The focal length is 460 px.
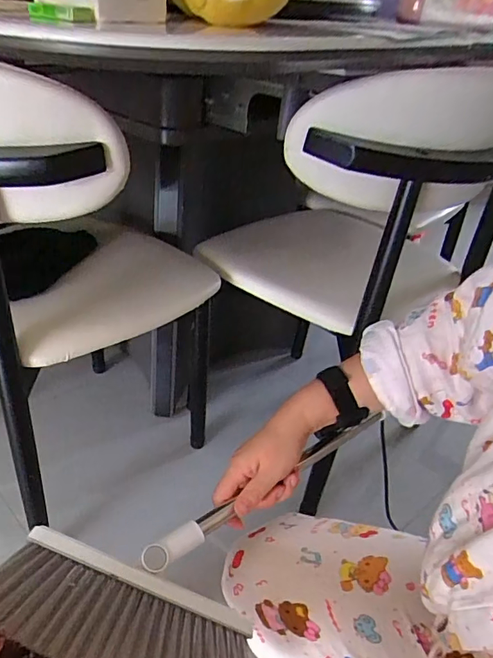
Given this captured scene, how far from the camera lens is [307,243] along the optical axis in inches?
40.34

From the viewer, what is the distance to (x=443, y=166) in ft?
2.213

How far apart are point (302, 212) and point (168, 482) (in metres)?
0.699

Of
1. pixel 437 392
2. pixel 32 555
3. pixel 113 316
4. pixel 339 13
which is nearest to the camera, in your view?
pixel 32 555

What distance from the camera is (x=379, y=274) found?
29.05 inches

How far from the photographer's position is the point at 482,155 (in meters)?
0.689

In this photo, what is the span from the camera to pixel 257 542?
48.7 cm

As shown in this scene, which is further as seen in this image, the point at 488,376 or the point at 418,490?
the point at 418,490

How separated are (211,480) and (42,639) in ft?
2.282

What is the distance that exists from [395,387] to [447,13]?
0.724 m

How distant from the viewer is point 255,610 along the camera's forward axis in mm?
444

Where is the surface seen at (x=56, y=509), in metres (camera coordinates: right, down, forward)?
(-0.386, 0.366, 0.857)

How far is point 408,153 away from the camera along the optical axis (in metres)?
0.662

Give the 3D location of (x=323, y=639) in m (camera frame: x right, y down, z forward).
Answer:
(0.078, 0.310, 0.425)

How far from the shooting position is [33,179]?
49.4 cm

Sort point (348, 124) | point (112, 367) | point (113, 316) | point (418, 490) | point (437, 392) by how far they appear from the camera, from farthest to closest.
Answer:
point (112, 367)
point (418, 490)
point (113, 316)
point (348, 124)
point (437, 392)

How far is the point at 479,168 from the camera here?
2.270 feet

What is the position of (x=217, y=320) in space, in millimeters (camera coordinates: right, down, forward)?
(-86, -11, 1288)

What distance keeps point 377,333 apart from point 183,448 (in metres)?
0.689

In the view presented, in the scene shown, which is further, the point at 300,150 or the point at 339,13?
the point at 339,13

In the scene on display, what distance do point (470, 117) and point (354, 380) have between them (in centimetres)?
38.6

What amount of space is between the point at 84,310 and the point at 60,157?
260mm

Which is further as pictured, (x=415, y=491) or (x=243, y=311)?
(x=243, y=311)
